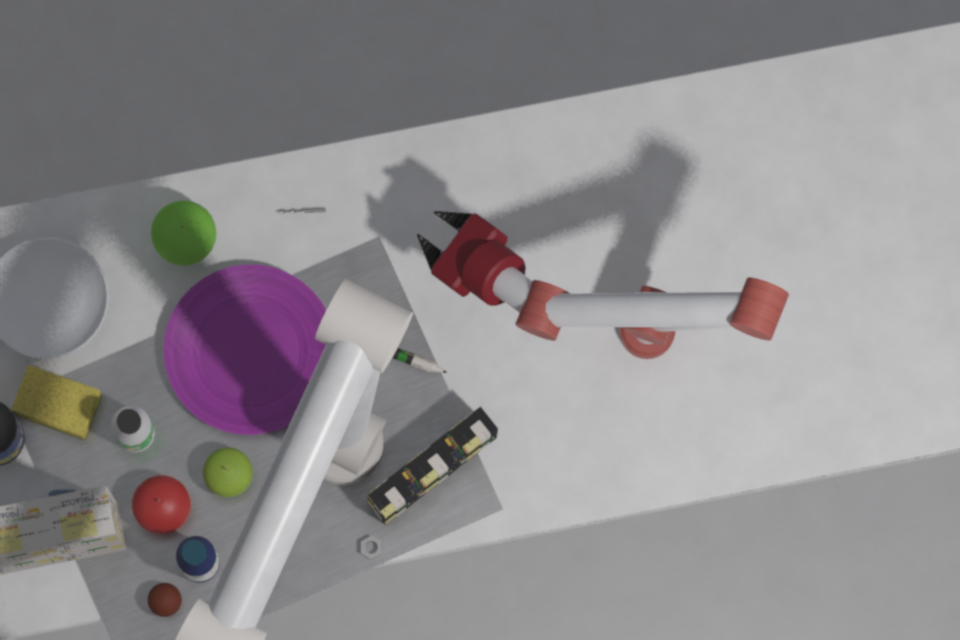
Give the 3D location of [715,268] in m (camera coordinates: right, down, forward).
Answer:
(0.298, -0.065, 5.102)

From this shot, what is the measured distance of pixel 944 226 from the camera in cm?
511.6

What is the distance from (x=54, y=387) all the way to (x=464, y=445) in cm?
51.9

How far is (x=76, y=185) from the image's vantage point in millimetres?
5857

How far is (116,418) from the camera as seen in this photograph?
496.3 cm

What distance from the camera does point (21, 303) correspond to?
5077 millimetres

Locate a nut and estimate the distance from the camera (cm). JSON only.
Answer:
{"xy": [374, 554], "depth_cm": 502.2}

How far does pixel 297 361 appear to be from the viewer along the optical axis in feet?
16.630

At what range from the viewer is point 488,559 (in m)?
5.780

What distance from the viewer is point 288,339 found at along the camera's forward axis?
5073mm

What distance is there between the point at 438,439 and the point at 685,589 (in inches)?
35.94

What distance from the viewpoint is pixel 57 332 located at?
5.072 metres

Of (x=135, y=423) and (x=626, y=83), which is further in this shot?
(x=626, y=83)

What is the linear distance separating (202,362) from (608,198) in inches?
21.85

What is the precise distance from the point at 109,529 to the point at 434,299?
0.537 meters

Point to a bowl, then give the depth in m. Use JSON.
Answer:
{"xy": [51, 297], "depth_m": 5.079}

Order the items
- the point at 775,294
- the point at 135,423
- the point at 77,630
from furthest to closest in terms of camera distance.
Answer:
the point at 77,630
the point at 135,423
the point at 775,294

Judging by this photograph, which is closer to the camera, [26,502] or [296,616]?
[26,502]

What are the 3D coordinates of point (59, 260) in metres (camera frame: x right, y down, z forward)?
(-0.531, -0.075, 5.082)
